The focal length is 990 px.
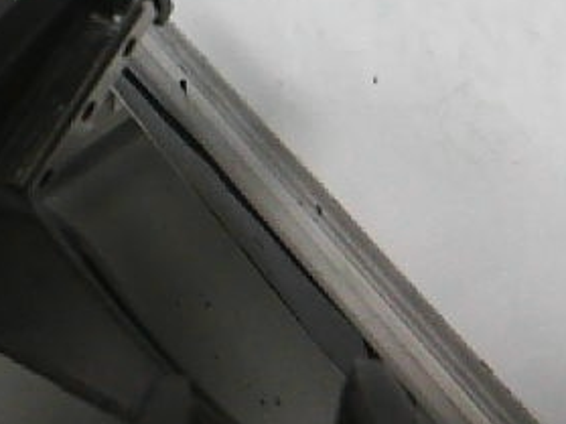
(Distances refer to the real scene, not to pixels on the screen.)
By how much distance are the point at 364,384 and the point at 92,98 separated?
0.327 feet

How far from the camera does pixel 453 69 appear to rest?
0.231 meters

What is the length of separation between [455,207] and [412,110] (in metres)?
0.026

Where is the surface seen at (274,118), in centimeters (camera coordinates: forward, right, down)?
(27.5, -0.2, -2.6)

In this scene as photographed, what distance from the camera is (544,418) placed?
0.752 ft

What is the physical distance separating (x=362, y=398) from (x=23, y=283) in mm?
75

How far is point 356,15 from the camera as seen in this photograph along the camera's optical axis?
0.814 feet

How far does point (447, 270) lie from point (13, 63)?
118 mm

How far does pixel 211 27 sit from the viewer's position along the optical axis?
288mm

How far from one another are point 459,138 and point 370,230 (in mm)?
37

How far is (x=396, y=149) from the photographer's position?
0.247 m

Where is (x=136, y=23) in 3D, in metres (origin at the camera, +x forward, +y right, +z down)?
(0.189, -0.028, -0.036)

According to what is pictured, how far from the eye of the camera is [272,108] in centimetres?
27.5

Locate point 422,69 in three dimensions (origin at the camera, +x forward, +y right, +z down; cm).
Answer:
(23.7, 3.3, -3.4)

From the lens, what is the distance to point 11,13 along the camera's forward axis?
0.176 metres

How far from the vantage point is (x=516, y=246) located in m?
0.227

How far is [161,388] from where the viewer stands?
0.106 metres
